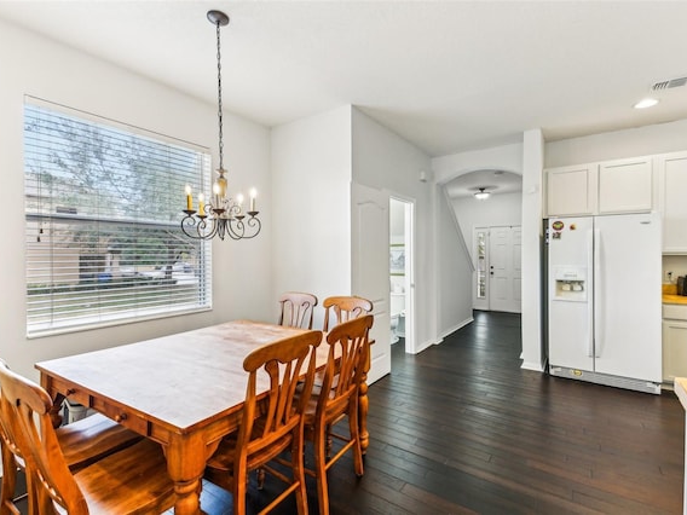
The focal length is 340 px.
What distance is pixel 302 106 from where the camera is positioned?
331cm

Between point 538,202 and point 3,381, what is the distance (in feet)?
14.5

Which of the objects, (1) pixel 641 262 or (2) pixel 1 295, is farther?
(1) pixel 641 262

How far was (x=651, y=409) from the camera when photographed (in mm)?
2872

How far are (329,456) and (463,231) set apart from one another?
6993mm

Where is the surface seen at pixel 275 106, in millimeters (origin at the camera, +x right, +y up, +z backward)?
(-665, 1473, -3314)

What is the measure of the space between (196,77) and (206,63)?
0.90 feet

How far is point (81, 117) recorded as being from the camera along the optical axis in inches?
94.6

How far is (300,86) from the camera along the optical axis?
2.90m

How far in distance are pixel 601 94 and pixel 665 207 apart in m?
1.45

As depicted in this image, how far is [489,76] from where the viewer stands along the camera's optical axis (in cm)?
270

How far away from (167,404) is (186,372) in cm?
35

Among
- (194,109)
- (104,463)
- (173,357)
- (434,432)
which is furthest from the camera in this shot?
(194,109)

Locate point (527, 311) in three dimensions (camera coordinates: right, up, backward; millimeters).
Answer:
(2168, -632, -3919)

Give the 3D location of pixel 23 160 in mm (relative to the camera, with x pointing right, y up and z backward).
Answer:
(-2011, 613, -2162)

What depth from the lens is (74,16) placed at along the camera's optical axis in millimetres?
2058

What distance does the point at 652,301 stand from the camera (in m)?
3.15

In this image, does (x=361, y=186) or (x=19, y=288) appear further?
(x=361, y=186)

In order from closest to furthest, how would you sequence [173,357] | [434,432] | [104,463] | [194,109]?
[104,463] → [173,357] → [434,432] → [194,109]

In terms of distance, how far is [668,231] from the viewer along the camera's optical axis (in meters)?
3.44

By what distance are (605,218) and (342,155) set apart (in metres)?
2.70

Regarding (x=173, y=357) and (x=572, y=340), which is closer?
(x=173, y=357)

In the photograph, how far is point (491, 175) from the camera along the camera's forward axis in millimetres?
5944
